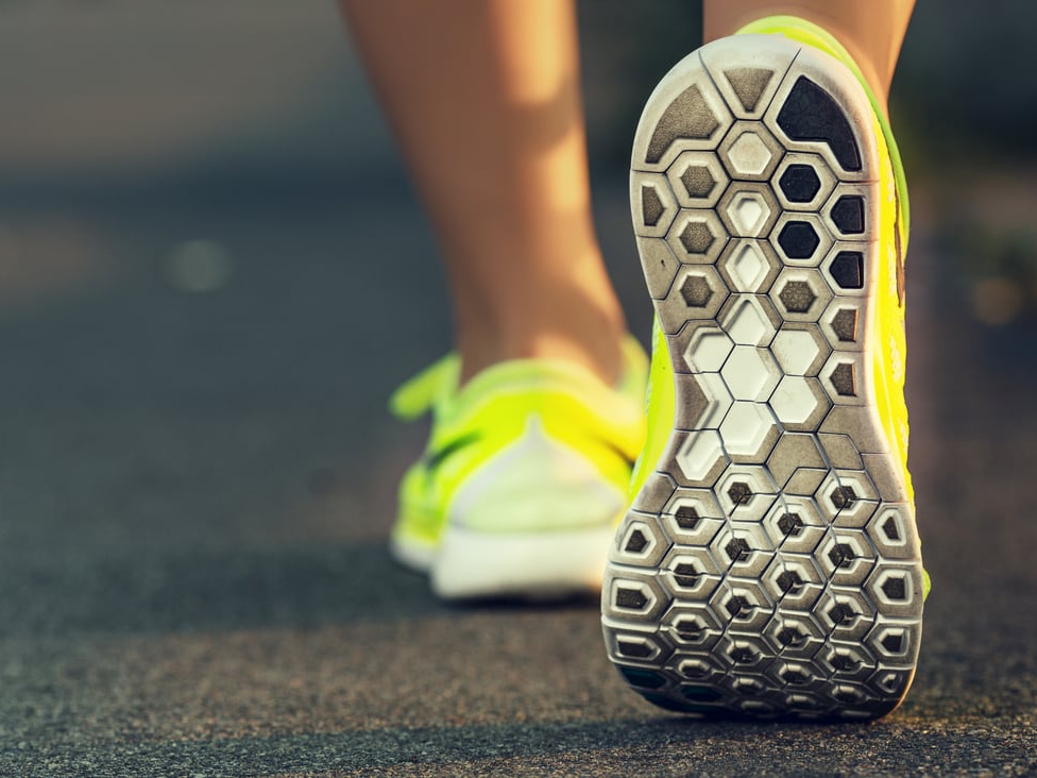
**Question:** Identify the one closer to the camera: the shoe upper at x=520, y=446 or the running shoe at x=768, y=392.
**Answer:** the running shoe

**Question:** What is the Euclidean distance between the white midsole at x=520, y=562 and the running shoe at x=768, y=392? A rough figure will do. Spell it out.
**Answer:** twenty-one centimetres

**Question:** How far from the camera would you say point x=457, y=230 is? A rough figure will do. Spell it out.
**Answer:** one hundred five centimetres

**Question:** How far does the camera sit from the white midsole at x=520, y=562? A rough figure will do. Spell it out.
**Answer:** one hundred two centimetres

